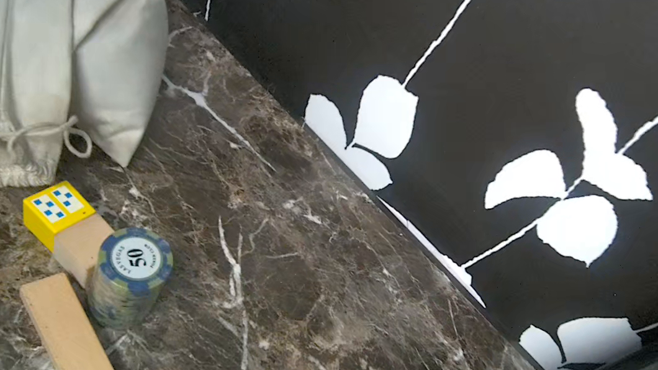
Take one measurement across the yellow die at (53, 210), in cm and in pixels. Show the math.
True size ≈ 2.8 cm
Opposite edges: (38, 192), (67, 226)
Size in the image = √((67 - 38)² + (226 - 192)²) = 45 px
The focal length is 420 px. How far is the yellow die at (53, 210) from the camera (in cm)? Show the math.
Depth = focal length × true size / size in the image = 420 × 2.8 / 45 = 26.1 cm
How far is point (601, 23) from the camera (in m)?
0.35
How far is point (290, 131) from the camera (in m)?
0.47
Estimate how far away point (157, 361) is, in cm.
29.1
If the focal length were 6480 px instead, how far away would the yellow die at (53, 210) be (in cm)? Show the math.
Depth = focal length × true size / size in the image = 6480 × 2.8 / 45 = 403.2 cm
